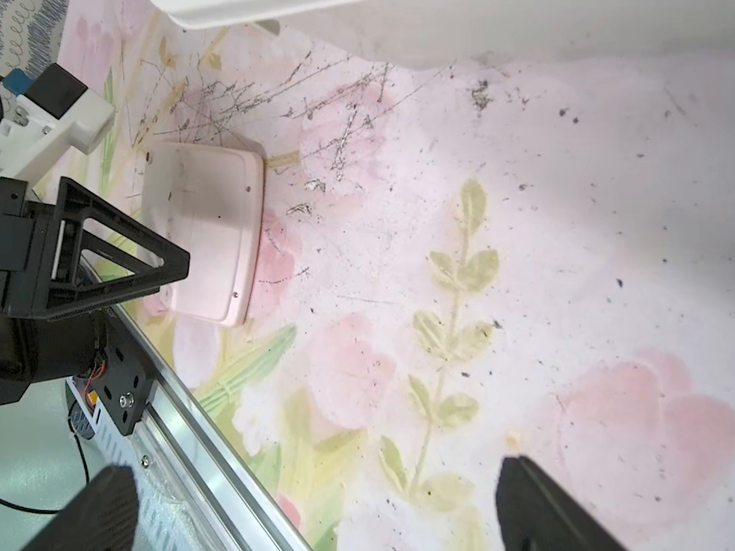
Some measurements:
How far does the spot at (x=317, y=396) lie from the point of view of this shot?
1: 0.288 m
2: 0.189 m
1
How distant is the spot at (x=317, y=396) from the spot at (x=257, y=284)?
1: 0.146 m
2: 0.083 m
2
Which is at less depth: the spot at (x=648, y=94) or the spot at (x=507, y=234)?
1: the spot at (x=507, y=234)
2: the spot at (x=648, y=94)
2
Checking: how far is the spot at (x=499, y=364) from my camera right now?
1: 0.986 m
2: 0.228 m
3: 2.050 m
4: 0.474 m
2
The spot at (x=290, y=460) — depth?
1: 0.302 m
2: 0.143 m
1
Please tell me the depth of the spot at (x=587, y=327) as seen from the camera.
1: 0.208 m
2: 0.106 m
1
